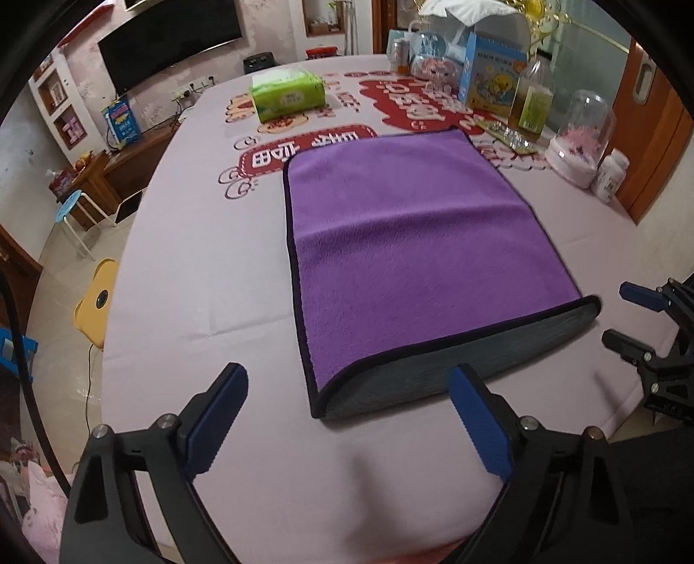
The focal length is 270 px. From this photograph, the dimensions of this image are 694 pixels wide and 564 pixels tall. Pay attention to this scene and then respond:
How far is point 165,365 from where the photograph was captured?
0.208 m

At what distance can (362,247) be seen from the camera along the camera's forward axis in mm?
246

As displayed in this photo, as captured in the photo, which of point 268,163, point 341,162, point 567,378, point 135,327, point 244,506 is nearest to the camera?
point 244,506

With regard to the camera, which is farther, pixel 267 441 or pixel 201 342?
pixel 201 342

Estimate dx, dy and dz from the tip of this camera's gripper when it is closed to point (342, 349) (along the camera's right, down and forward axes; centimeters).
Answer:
(-0.2, 0.8, 7.4)

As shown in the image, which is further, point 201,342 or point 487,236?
point 487,236

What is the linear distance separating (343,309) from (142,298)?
0.235m

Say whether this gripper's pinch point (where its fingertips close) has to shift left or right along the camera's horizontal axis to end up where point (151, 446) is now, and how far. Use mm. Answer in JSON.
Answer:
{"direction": "left", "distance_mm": 59}

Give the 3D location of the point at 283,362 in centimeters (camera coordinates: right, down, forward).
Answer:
(-5.0, 5.5, 20.7)

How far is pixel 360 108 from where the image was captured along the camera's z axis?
1.355 feet

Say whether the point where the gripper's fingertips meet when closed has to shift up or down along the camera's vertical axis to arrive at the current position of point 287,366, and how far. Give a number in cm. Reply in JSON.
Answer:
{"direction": "down", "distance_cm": 2.3}

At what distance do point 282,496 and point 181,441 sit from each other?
14.2 centimetres

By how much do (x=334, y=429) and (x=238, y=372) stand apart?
108mm

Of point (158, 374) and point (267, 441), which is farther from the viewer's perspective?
point (158, 374)

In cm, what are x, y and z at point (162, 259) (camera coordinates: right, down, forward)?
(-22.5, -4.3, 26.9)

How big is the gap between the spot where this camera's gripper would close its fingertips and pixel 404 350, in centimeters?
6.4

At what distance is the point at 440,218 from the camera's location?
0.256 meters

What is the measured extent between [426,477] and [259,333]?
18.0 centimetres

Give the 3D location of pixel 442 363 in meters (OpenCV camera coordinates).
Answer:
(0.070, 0.050, 0.180)

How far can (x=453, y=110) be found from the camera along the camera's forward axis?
0.413 m

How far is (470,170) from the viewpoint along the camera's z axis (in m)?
0.300

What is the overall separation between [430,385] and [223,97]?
2.716 feet

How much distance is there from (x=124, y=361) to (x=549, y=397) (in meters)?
0.425

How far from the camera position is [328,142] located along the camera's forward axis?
0.353 m

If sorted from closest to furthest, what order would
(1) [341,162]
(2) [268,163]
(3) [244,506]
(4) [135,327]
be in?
(3) [244,506], (4) [135,327], (1) [341,162], (2) [268,163]

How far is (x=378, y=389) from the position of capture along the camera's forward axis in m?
0.173

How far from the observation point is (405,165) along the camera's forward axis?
307 millimetres
